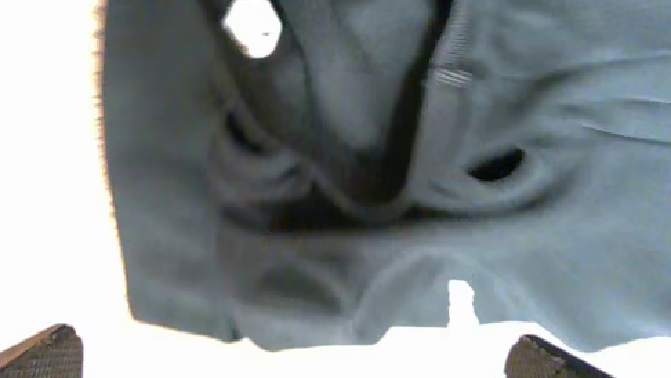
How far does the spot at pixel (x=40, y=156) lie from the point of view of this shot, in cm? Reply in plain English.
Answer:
Relative to the camera, the spot at pixel (x=40, y=156) sits at a depth of 20.9 centimetres.
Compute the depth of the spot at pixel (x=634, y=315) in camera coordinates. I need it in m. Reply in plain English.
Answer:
The spot at pixel (x=634, y=315) has a depth from the camera of 0.234 metres.
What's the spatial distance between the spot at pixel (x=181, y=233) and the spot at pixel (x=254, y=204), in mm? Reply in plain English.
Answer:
Taking depth into account, the spot at pixel (x=181, y=233) and the spot at pixel (x=254, y=204) are 51 millimetres apart.
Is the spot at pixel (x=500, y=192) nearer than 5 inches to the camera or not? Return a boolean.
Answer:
False
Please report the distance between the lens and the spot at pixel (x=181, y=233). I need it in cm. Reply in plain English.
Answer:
The estimated depth of the spot at pixel (x=181, y=233) from the camera is 23.0 centimetres.
